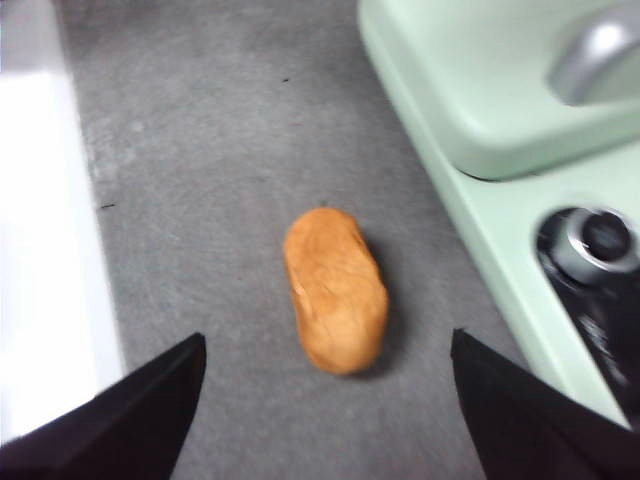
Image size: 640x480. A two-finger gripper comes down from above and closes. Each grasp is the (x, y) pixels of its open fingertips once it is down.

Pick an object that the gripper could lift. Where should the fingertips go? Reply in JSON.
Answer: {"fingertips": [[275, 309], [394, 282]]}

